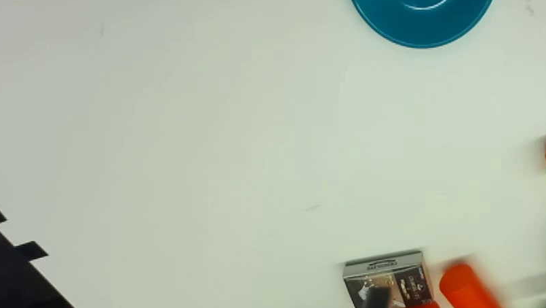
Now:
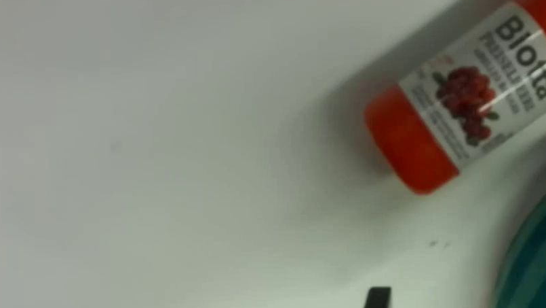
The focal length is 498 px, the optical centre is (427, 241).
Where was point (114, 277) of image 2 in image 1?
[422, 192]
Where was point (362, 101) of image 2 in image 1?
[543, 145]
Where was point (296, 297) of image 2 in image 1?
[488, 216]
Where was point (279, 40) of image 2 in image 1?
[520, 119]
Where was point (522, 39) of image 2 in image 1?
out of view
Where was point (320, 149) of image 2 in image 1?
[520, 159]
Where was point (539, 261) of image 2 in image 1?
out of view
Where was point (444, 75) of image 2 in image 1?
out of view
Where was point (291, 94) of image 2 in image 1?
[517, 138]
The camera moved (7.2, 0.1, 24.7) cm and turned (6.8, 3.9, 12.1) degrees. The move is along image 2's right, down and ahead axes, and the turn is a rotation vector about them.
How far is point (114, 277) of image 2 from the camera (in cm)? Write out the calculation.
Same point in image 1: (422, 192)
Lens distortion: small
Corrected for the turn = (422, 192) rotated by (-6.8, -3.9, -12.1) degrees = (384, 256)
Disparity in x = 384 - 114 = 270 px
Pixels from centre = 384 - 427 = -43 px
Depth = (focal length * move right - pixels from centre * move ahead) / disparity = (498 * 7.2 - (-43) * 24.7) / 270 = (3585.6 - (-1062.1)) / 270 = 4647.7 / 270 = 17.2 cm
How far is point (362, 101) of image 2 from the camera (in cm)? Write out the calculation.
Same point in image 1: (543, 145)
Lens distortion: small
Corrected for the turn = (543, 145) rotated by (-6.8, -3.9, -12.1) degrees = (490, 188)
Disparity in x = 490 - 362 = 128 px
Pixels from centre = 490 - 427 = 63 px
Depth = (focal length * move right - pixels from centre * move ahead) / disparity = (498 * 7.2 - 63 * 24.7) / 128 = (3585.6 - 1556.1) / 128 = 2029.5 / 128 = 15.9 cm
